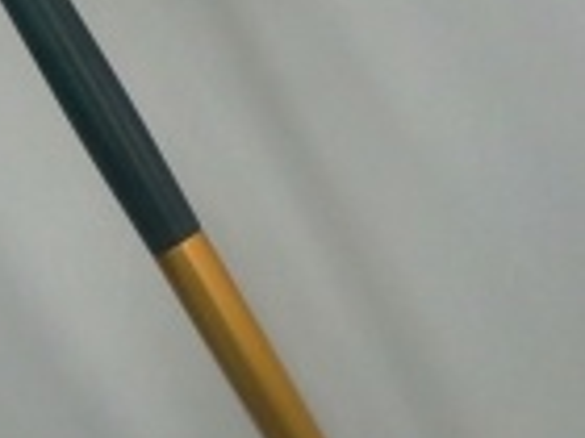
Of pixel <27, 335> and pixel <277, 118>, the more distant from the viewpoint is pixel <277, 118>.
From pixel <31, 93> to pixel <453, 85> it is 10 cm.
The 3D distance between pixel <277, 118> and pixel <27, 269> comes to 7 cm.
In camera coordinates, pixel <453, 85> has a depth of 22 cm.
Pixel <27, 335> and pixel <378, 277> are 7 cm apart.
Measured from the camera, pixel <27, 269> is 19 cm away.
